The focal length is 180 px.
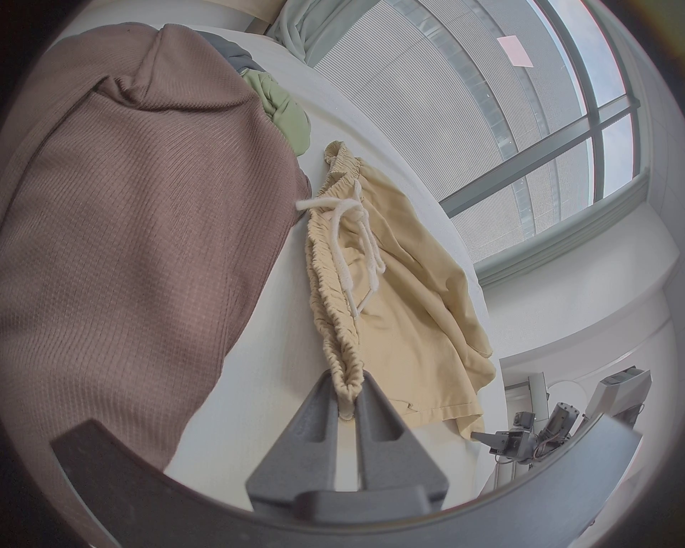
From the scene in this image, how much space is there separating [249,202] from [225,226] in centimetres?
2.5

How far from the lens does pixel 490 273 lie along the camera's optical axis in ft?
4.904

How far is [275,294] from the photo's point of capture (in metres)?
0.114

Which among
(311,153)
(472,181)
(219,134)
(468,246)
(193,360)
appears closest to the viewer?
(193,360)

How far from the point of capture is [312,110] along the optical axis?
27.8 centimetres

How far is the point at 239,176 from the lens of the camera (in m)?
0.103

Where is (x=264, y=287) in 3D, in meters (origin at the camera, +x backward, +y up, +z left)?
(-0.111, -0.008, 0.049)

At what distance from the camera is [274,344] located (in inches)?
4.00

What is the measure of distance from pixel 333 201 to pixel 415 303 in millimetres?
153

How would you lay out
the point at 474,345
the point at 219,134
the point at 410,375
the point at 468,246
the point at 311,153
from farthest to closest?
the point at 468,246, the point at 474,345, the point at 311,153, the point at 410,375, the point at 219,134

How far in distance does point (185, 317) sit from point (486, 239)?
1905 mm

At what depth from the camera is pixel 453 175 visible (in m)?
1.124

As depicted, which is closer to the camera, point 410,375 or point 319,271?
point 319,271

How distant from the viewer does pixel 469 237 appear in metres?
1.385

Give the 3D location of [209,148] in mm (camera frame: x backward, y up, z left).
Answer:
(-87, 79, 84)

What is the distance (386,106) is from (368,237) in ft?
3.892

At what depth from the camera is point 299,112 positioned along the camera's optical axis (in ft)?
0.543

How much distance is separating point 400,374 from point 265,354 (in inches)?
4.90

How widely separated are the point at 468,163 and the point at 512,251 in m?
0.905

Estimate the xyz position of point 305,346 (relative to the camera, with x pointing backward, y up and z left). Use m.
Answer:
(-0.114, -0.047, 0.024)

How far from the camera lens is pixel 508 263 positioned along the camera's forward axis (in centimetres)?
136.3

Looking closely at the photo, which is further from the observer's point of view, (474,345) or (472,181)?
(472,181)

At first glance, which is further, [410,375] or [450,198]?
[450,198]
